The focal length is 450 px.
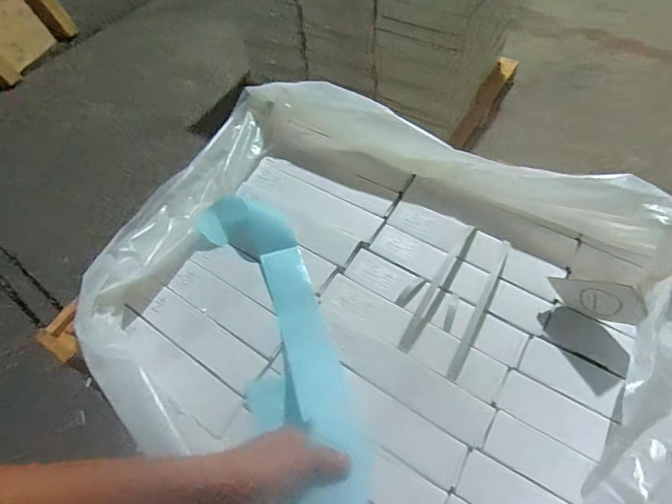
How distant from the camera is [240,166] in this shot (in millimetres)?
945

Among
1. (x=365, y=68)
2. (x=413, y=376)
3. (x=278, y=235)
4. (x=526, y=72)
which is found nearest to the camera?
(x=413, y=376)

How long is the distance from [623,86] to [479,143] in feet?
2.938

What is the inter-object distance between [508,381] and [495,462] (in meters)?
0.120

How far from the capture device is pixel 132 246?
0.805m

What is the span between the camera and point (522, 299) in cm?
74.5

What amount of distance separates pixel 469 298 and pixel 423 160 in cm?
29.8

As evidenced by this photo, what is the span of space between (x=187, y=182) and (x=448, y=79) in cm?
115.3

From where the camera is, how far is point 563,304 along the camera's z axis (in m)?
0.734

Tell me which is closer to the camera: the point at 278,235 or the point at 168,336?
the point at 168,336

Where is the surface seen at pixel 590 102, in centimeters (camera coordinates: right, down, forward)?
(134.6, -79.0, 238.1)

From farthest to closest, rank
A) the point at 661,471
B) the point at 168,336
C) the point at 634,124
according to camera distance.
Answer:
the point at 634,124 > the point at 168,336 > the point at 661,471

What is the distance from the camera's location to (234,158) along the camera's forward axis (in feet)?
3.108

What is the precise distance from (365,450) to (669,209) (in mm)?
577

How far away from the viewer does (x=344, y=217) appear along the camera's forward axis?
873mm

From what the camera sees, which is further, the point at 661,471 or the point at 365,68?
the point at 365,68

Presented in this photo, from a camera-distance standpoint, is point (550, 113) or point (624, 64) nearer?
point (624, 64)

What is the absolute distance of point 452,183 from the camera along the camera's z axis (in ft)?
2.925

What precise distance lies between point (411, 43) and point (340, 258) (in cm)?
115.2

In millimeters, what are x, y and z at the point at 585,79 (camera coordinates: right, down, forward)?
(1298, -898, 2344)

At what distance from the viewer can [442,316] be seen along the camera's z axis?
2.432ft

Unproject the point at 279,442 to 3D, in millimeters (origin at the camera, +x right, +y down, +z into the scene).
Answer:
(-52, 178, 421)

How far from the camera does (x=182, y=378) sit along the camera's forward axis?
712 mm
